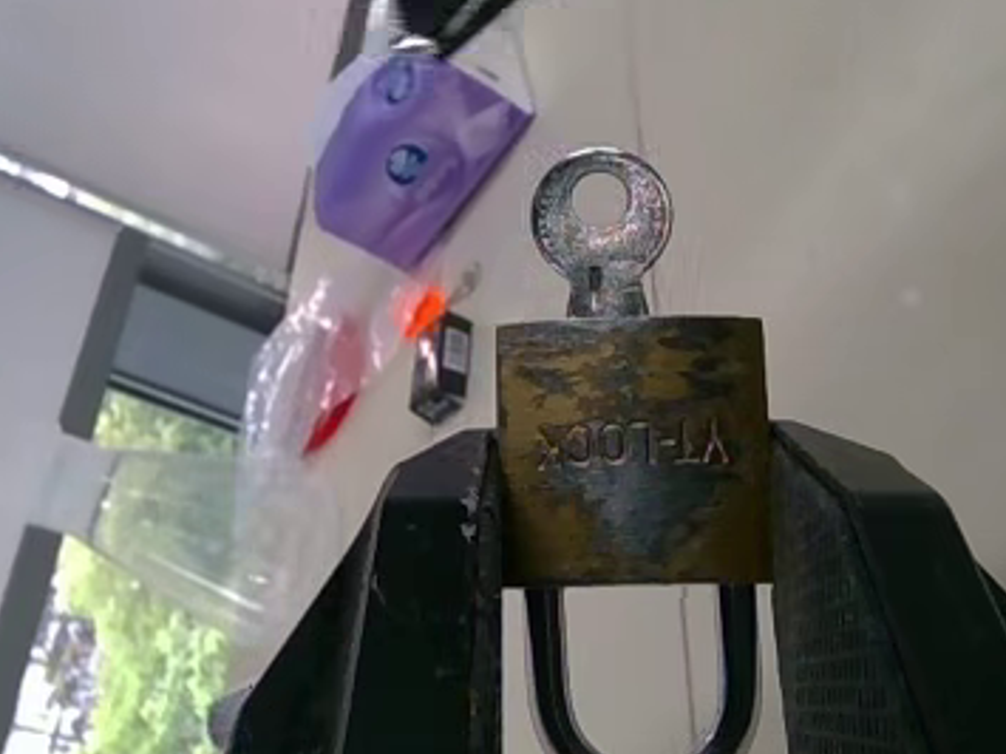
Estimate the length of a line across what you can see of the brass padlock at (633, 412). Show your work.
Real size ≈ 4.0 cm
Endpoints: (629, 156), (636, 581)
Size in pixels = √((636 − 629)² + (581 − 156)²) = 425 px
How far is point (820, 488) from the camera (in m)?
0.081
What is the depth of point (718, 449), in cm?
9.5
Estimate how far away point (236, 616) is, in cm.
51.3
